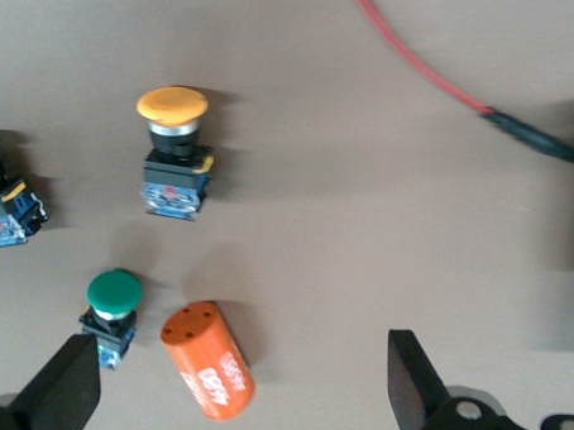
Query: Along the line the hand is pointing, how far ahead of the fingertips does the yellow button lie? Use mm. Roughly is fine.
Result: 133 mm
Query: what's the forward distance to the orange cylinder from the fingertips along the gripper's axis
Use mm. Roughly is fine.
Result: 181 mm
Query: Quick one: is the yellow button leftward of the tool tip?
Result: yes
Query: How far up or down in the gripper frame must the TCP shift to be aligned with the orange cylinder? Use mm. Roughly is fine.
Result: 100 mm down
